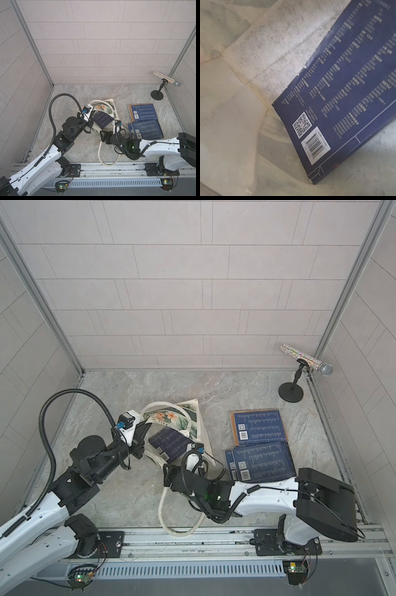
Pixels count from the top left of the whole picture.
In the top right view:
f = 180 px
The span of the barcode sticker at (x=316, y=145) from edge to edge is three centimetres.
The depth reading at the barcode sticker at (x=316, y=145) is twenty centimetres.
